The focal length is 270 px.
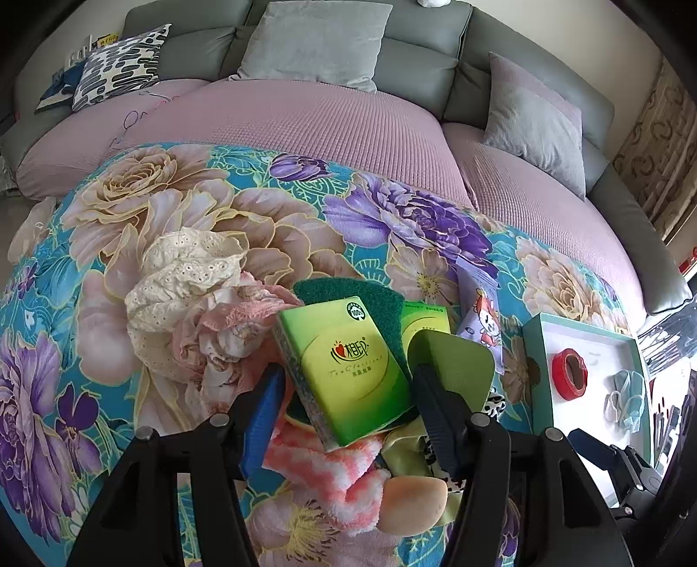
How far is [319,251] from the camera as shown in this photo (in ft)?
0.77

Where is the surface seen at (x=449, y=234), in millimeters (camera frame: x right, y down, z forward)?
(116, -75, 283)

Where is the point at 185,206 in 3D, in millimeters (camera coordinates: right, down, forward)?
(-165, -96, 225)

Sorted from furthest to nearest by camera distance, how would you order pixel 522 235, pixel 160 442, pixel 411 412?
pixel 522 235 > pixel 411 412 > pixel 160 442

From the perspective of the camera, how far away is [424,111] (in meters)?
0.62

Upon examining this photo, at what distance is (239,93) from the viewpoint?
0.43 m

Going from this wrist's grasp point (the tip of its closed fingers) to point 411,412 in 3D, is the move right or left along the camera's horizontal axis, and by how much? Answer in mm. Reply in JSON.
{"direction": "right", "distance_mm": 32}

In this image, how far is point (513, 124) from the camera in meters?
0.50

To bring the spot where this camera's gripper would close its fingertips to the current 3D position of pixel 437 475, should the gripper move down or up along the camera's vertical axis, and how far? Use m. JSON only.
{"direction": "down", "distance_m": 0.080}

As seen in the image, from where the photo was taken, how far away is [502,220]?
1.295ft

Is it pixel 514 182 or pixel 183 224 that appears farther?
pixel 514 182

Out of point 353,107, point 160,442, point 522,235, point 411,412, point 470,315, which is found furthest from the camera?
point 353,107

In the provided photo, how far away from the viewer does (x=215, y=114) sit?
1.193 feet

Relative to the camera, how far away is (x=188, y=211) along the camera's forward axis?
0.22 metres

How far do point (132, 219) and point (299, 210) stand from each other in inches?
7.18

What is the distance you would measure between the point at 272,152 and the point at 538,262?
0.40 meters

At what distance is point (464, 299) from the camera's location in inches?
8.86

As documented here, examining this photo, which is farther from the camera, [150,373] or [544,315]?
[544,315]

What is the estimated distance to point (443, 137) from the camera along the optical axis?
0.55 m

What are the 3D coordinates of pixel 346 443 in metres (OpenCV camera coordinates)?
(0.000, 0.057, 0.097)

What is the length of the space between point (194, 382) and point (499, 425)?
0.498 feet

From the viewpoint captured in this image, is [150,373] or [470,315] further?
[470,315]

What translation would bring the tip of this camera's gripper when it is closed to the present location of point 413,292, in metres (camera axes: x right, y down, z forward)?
(0.058, -0.042, 0.101)

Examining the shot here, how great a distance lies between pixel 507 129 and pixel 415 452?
75.6 centimetres

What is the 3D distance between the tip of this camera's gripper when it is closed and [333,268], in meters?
0.12

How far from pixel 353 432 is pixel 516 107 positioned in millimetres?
836

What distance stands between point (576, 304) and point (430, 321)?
0.28 metres
